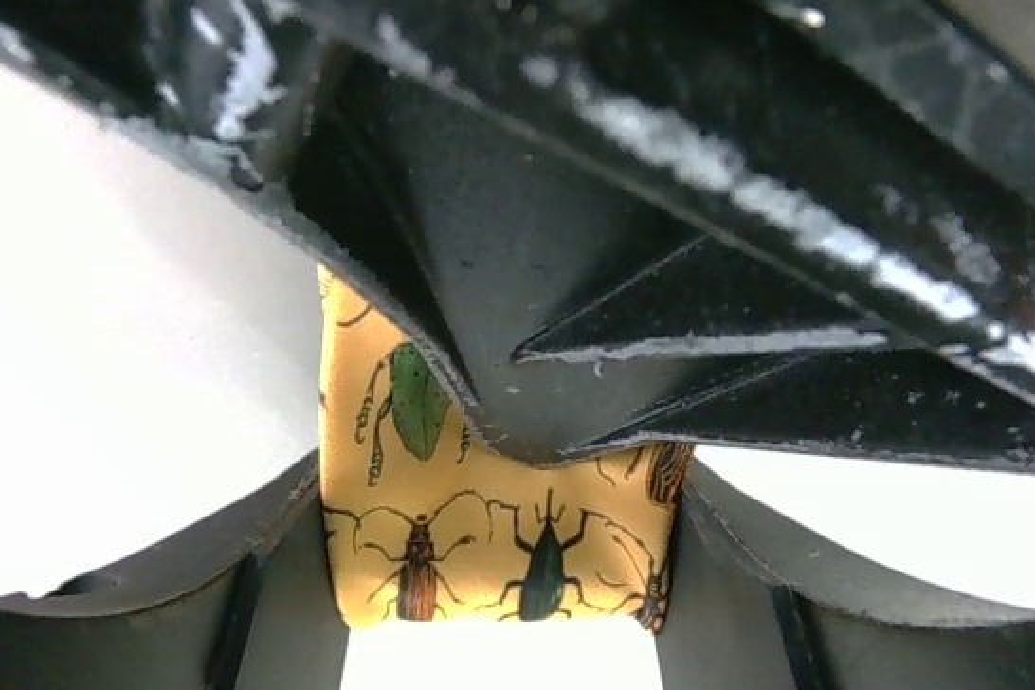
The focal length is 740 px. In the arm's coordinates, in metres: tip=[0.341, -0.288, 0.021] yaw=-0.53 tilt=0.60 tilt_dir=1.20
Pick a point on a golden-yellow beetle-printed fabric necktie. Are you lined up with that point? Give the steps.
Golden-yellow beetle-printed fabric necktie: at (444, 527)
Where the gripper would land if lowered straight down: (499, 445)
Gap right in the image ≈ -0.005 m
Gap up in the image ≈ 0.002 m
Image right, in the arm's axes = (cos(yaw), sin(yaw)) = (cos(-0.53), sin(-0.53)) = (0.863, -0.506)
Image up, in the arm's axes = (-sin(yaw), cos(yaw)) = (0.506, 0.863)
Move = gap right · image right + gap up · image up = -0.005 · (0.863, -0.506) + 0.002 · (0.506, 0.863) = (-0.003, 0.004) m
Target = tip + move = (0.341, -0.288) + (-0.003, 0.004) = (0.338, -0.284) m
Distance to move = √((-0.003)² + 0.004²) = 0.005 m
Lined up (within 0.02 m)? 0.005 < 0.02, so yes
